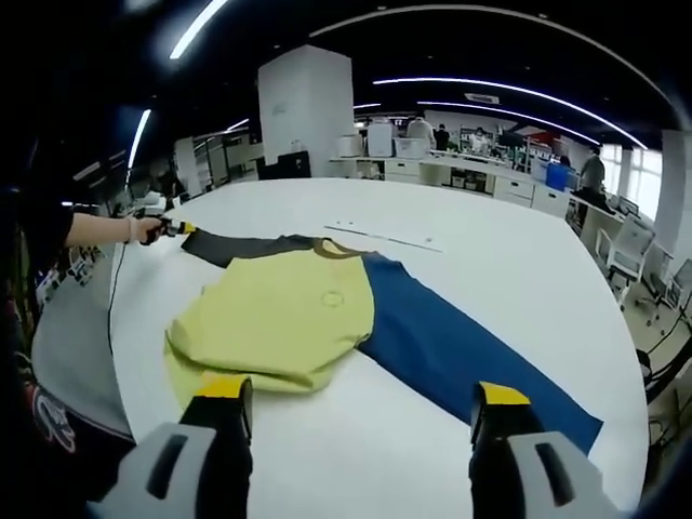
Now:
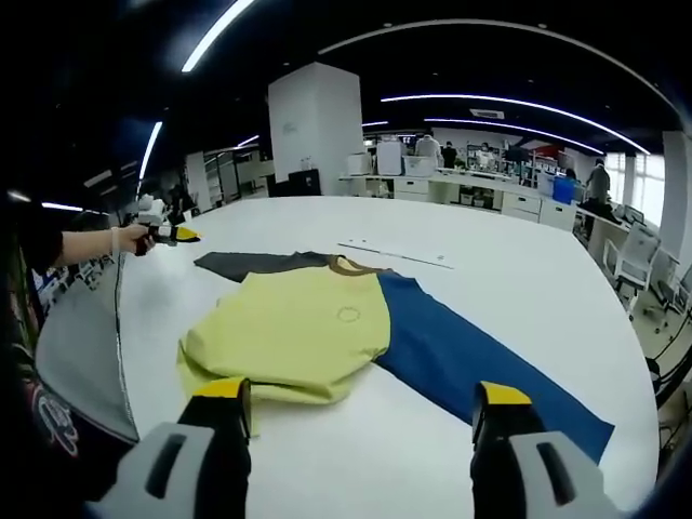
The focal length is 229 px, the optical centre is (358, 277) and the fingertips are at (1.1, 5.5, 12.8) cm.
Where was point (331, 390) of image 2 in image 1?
[312, 378]
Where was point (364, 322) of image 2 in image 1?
[348, 307]
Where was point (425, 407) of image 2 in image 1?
[408, 395]
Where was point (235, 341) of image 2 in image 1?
[218, 329]
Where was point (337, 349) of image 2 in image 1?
[320, 336]
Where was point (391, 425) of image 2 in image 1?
[374, 414]
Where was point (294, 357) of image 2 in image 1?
[276, 344]
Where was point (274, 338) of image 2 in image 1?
[256, 325]
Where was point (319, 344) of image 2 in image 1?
[301, 330]
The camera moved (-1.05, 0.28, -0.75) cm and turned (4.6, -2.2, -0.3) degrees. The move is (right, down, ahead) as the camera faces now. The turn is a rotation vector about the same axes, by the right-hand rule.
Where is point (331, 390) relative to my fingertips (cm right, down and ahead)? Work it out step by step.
In image 1: (312, 378)
Lens distortion: too large to triangulate
Depth ≈ 19.3 cm
Right of the camera ≈ -2.5 cm
Down from the camera ≈ 10.5 cm
From the fingertips = (right, down, depth) − fingertips = (-2.5, 10.5, 19.3) − (1.1, 5.5, 12.8) = (-3.6, 5.0, 6.5) cm
Between the fingers? no
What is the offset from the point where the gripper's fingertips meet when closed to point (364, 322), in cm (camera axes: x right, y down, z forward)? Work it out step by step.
In image 1: (348, 307)
Lens distortion: small
Without the rotation = (348, 307) rotated by (-4.6, 2.2, 0.3) degrees = (357, 326)
Parallax in x = 357 − 364 = -7 px, too small to triangulate
Depth ≈ 29.7 cm
Right of the camera ≈ 0.9 cm
Down from the camera ≈ 6.0 cm
From the fingertips = (right, down, depth) − fingertips = (0.9, 6.0, 29.7) − (1.1, 5.5, 12.8) = (-0.2, 0.5, 16.9) cm
Between the fingers? no
